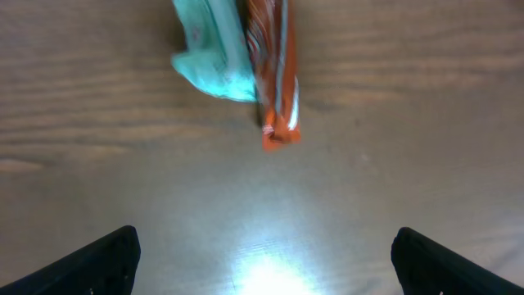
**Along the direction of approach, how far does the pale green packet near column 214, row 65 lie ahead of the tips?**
137 mm.

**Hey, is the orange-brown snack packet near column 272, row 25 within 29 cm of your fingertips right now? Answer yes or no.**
Yes.

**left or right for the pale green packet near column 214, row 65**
Left.

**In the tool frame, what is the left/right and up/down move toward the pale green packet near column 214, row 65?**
Left: 37 mm, then up: 40 mm.

